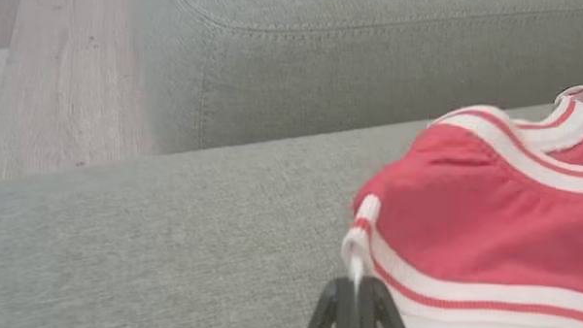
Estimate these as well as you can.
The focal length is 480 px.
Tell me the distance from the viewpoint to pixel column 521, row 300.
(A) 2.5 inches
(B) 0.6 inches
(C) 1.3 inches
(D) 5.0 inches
D

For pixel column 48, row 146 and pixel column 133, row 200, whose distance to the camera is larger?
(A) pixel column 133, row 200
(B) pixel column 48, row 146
B

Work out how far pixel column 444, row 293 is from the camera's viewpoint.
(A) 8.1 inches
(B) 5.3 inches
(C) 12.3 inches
B

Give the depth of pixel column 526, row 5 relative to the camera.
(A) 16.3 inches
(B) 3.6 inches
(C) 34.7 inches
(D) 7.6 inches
A

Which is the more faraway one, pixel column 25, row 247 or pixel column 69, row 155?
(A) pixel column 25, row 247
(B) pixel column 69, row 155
B

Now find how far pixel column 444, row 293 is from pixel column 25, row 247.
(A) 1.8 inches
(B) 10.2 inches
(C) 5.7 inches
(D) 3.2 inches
C

